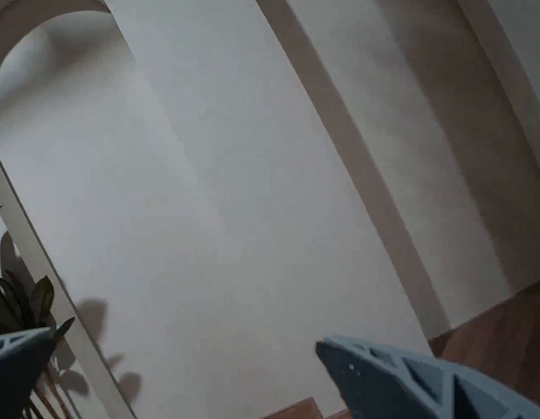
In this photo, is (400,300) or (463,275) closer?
(400,300)

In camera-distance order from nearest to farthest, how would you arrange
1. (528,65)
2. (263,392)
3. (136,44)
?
(136,44)
(528,65)
(263,392)

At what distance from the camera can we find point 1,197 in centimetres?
153.1

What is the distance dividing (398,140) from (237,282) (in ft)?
2.890

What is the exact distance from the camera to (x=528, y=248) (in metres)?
1.804

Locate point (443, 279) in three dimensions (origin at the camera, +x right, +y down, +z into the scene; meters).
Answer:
(0.732, 0.290, 1.788)

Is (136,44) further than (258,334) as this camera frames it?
No

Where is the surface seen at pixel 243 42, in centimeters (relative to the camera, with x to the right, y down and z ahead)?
(-8.1, -61.3, 150.1)

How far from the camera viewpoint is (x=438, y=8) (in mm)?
1726

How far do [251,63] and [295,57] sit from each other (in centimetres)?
28.2

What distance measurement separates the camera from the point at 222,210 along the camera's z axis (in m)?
1.532

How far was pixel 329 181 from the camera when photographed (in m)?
1.550

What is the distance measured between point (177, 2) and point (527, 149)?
1.545 meters

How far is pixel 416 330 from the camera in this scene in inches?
62.98

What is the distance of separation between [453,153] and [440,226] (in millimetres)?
300

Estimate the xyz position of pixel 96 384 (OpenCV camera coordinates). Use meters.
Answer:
(-0.708, 0.745, 1.585)

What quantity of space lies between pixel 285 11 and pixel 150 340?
1521 millimetres

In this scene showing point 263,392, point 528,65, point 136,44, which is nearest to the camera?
point 136,44

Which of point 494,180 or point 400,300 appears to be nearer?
point 400,300

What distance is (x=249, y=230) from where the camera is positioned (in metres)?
1.543

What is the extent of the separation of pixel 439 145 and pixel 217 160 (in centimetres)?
91.7

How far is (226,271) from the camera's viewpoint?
1729 millimetres

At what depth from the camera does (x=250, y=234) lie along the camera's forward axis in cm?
154.5
